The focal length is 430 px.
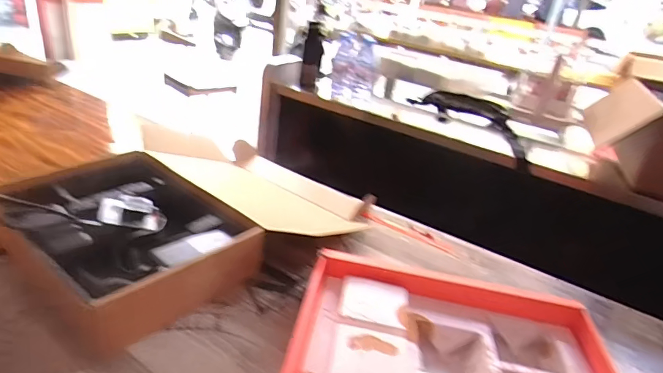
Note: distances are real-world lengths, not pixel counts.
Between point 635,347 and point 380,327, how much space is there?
408 millimetres

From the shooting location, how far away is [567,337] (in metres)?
0.60

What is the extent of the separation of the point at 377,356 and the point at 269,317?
0.573ft

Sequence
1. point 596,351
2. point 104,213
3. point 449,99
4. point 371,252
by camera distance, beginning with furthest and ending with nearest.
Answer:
1. point 449,99
2. point 371,252
3. point 104,213
4. point 596,351

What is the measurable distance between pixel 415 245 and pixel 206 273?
1.395 feet

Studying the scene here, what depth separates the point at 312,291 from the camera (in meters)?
0.57

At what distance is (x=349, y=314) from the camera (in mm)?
556

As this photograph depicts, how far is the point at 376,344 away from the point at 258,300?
20.2 centimetres

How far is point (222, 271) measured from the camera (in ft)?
1.95

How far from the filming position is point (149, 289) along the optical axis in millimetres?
521

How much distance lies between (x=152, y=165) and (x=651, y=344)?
854 millimetres

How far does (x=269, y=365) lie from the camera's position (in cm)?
52.9

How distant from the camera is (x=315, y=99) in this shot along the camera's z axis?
1.45 m

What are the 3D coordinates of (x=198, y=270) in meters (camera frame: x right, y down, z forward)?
(-0.174, 0.109, 0.559)

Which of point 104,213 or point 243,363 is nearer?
point 243,363

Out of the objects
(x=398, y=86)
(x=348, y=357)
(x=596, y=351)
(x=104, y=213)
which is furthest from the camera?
(x=398, y=86)

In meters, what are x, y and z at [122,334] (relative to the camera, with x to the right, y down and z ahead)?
(-0.252, 0.179, 0.516)

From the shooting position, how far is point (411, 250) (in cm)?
82.7

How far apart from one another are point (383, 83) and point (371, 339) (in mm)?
1906

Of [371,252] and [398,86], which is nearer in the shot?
[371,252]

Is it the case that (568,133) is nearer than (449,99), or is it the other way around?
(568,133)

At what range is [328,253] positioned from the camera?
65.1cm

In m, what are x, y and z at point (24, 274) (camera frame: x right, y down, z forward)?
(-0.450, 0.128, 0.622)
